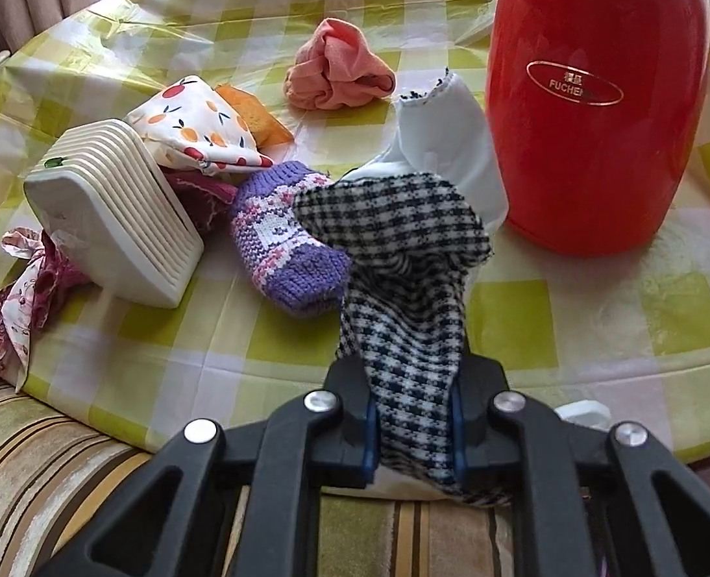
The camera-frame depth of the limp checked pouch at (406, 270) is 10.4 centimeters.
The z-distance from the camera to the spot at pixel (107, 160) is 17.2 centimeters.
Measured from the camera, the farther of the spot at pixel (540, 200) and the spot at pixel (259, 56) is the spot at pixel (259, 56).
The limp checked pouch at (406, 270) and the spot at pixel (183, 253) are 19.0 centimeters apart.
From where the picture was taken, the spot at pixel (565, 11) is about 11.8 centimeters away.
